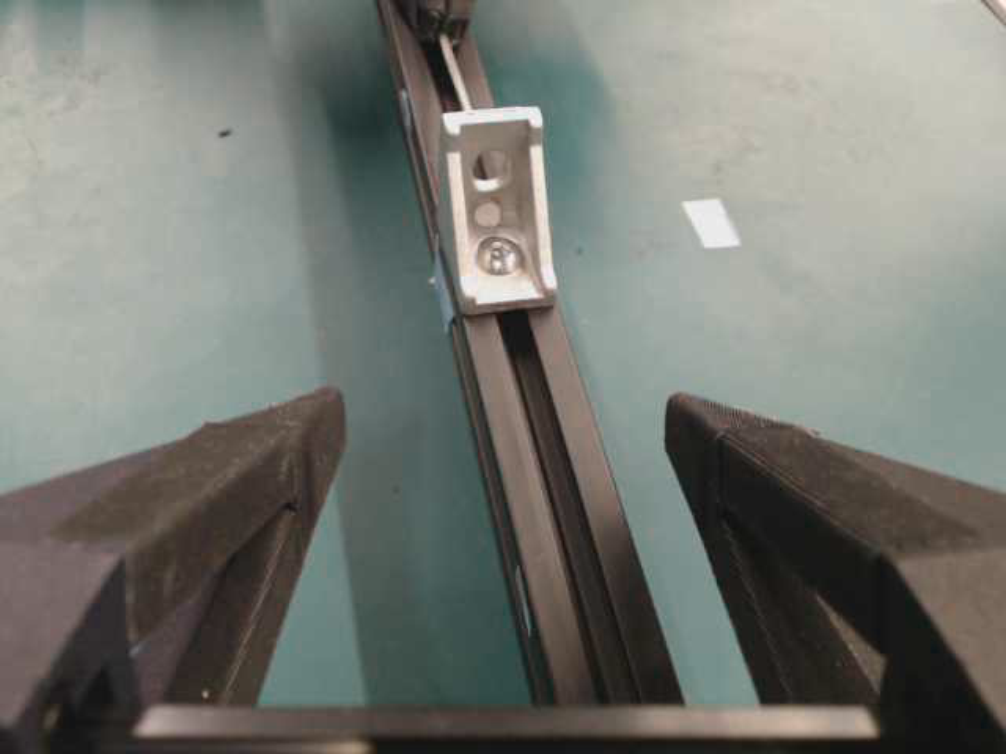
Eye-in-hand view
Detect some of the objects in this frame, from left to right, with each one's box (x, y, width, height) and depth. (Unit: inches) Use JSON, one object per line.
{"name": "black aluminum extrusion rail", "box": [377, 0, 305, 704], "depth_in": 6.1}
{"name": "silver metal corner bracket", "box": [439, 107, 117, 207], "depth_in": 7.9}
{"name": "metal screw", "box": [478, 237, 45, 39], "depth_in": 7.7}
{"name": "white paper piece", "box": [682, 198, 58, 52], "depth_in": 10.6}

